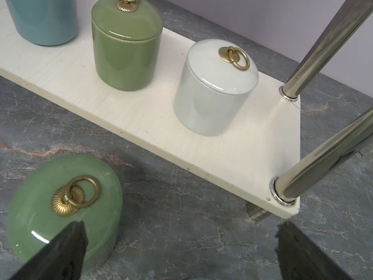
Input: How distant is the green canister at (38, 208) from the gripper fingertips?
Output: 120 mm.
